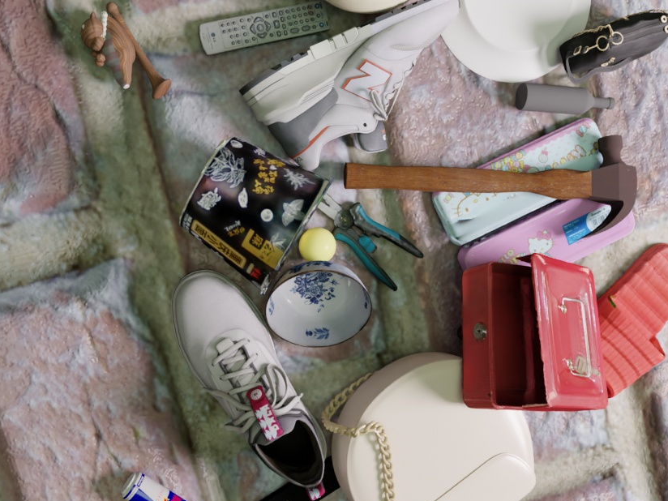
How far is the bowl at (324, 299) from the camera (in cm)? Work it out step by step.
Edges: (264, 306), (371, 306)
True size ≈ 11.5 cm
Size in the image = 371 − 264 = 107 px
Focal length ≈ 740 px
Distance from the camera = focal length × true size / size in the image = 740 × 11.5 / 107 = 79.5 cm
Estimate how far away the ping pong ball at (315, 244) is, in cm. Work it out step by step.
Edges: (298, 244), (336, 244)
True size ≈ 4.1 cm
Size in the image = 336 − 298 = 38 px
Distance from the camera = focal length × true size / size in the image = 740 × 4.1 / 38 = 79.8 cm
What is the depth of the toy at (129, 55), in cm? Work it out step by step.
Edges: (94, 12), (157, 99)
True size ≈ 10.7 cm
Size in the image = √((157 − 94)² + (99 − 12)²) = 107 px
Distance from the camera = focal length × true size / size in the image = 740 × 10.7 / 107 = 74.0 cm
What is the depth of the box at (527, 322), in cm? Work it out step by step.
Edges: (536, 253), (536, 410)
True size ≈ 16.5 cm
Size in the image = 410 − 253 = 157 px
Distance from the camera = focal length × true size / size in the image = 740 × 16.5 / 157 = 77.8 cm
